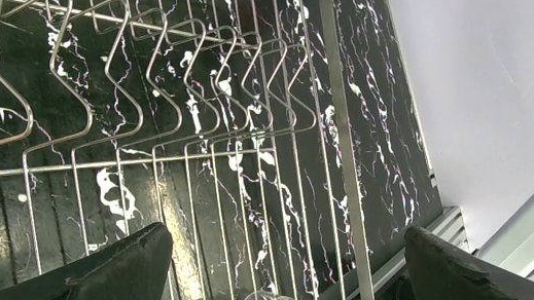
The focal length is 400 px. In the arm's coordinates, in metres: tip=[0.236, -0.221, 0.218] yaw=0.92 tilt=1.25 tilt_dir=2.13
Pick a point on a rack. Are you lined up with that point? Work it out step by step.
Rack: at (177, 59)
Going straight down, the gripper lands at: (81, 250)
Error right in the picture ≈ 0.062 m
Error up in the picture ≈ 0.178 m
Picture right, in the arm's axes = (cos(yaw), sin(yaw)) = (cos(0.92), sin(0.92)) = (0.606, 0.796)
Picture up, in the arm's axes = (-sin(yaw), cos(yaw)) = (-0.796, 0.606)
Move = error right · picture right + error up · picture up = 0.062 · (0.606, 0.796) + 0.178 · (-0.796, 0.606) = (-0.104, 0.157) m
New position = tip + move = (0.236, -0.221) + (-0.104, 0.157) = (0.132, -0.064) m
Length of the move = √((-0.104)² + 0.157²) = 0.188 m
Lined up (within 0.02 m)? 0.188 ≥ 0.02, so no
